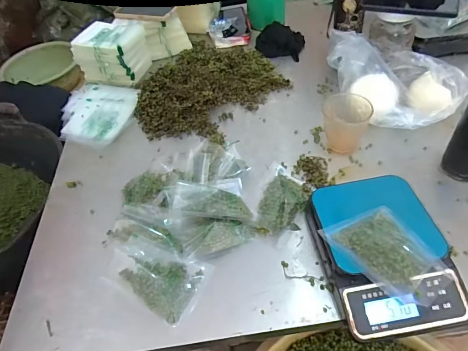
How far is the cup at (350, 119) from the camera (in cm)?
63.2
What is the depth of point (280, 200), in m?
0.565
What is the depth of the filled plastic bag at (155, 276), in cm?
50.2
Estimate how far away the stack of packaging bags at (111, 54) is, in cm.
86.7
